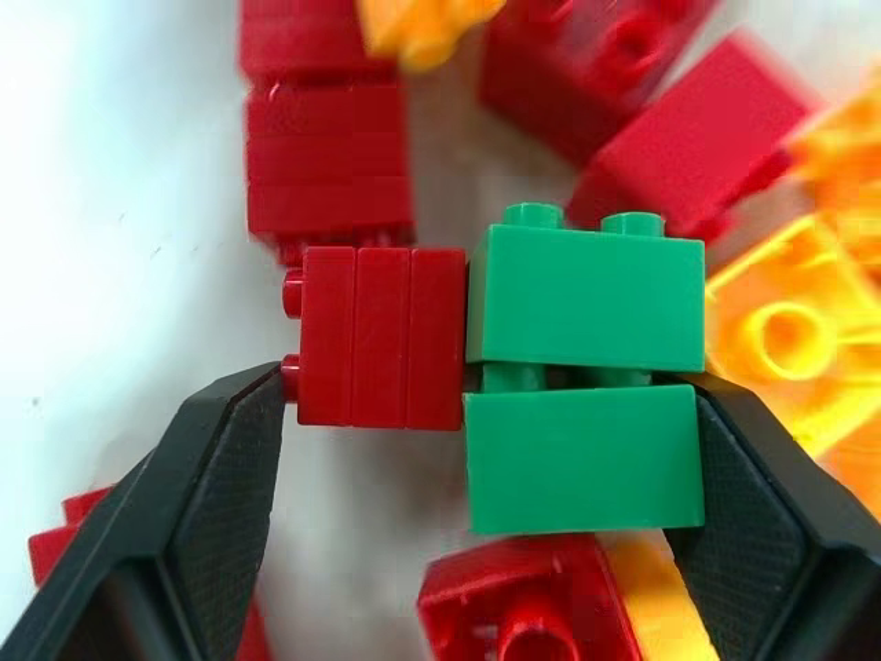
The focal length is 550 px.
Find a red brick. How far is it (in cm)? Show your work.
Location: (379, 339)
Endpoints: (377, 426), (384, 248)
Apparent size = √((384 − 377)² + (426 − 248)²) = 178 px
True size ≈ 3.0 cm
Depth = focal length × true size / apparent size = 550 × 3.0 / 178 = 9.3 cm
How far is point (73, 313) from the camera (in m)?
0.121
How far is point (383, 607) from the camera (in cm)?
11.0
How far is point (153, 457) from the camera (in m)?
0.068
